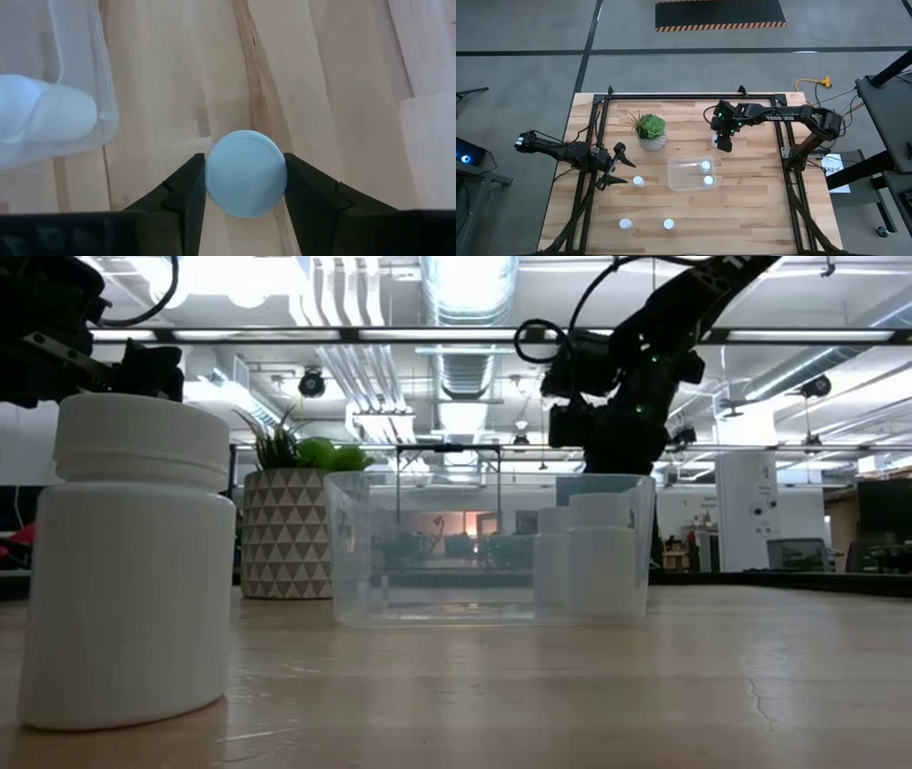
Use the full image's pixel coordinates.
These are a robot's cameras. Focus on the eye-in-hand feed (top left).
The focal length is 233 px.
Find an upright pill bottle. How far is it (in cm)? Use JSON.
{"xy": [245, 172], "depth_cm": 9.6}
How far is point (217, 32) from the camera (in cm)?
17.9
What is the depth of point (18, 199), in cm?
18.7
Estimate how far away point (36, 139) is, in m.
0.137
